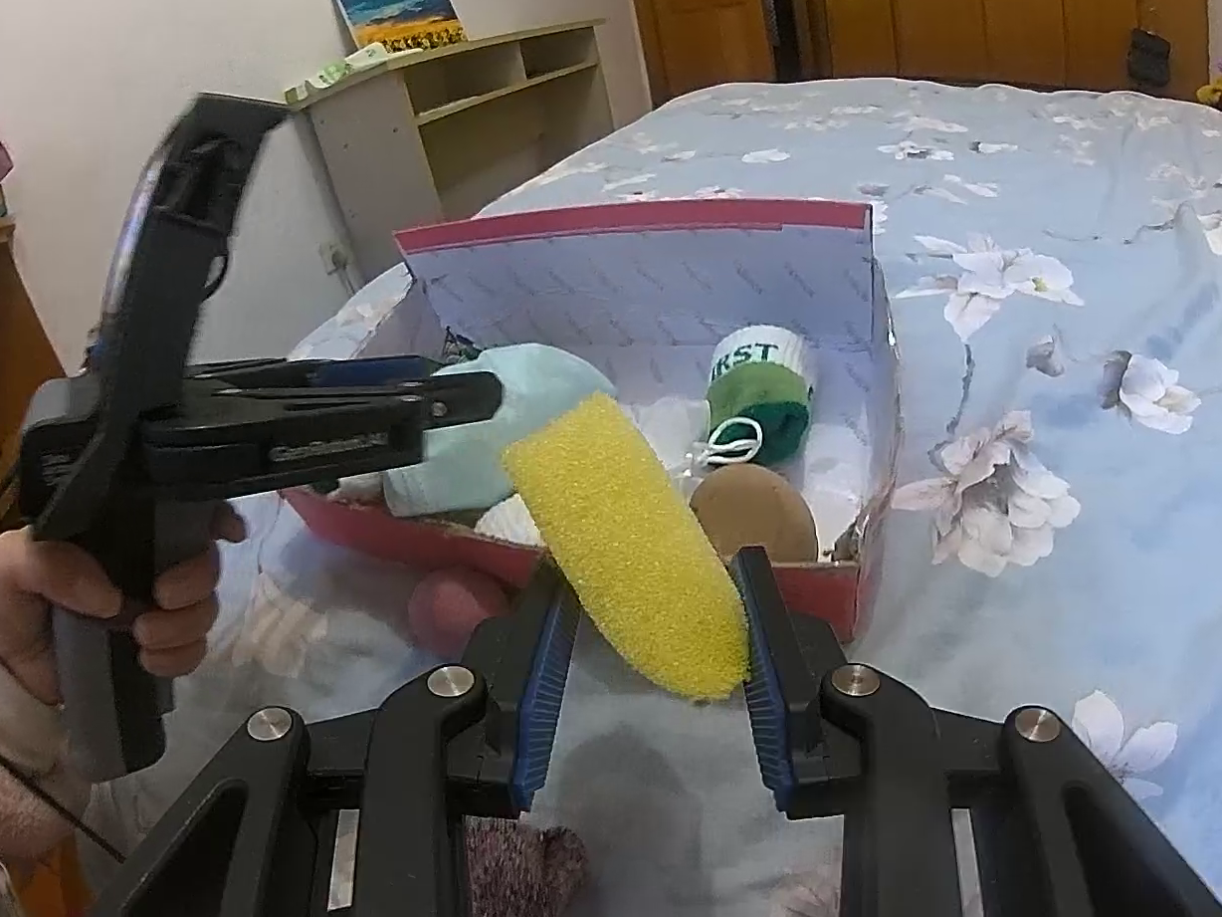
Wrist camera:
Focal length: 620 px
In real life, the yellow sponge is about 0.058 meters long.
Measured across, the yellow sponge comes to 0.025 meters.
Between the box at pixel [637, 289] and the pink ball, the greater distance from the camera belongs to the box.
